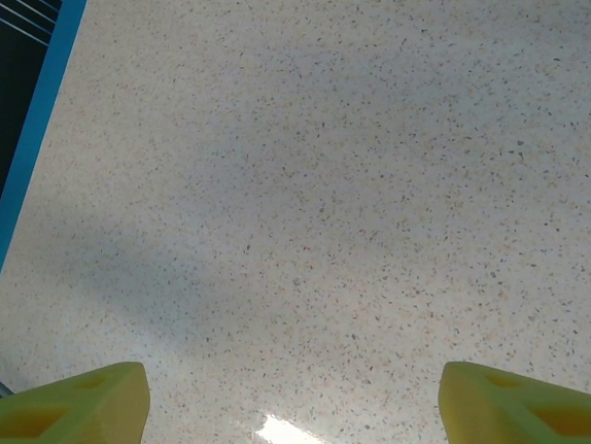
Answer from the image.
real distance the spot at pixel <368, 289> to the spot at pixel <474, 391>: 11 in
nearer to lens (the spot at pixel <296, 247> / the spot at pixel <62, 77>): the spot at pixel <296, 247>
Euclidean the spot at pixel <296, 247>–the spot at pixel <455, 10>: 10 in
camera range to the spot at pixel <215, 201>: 17 in
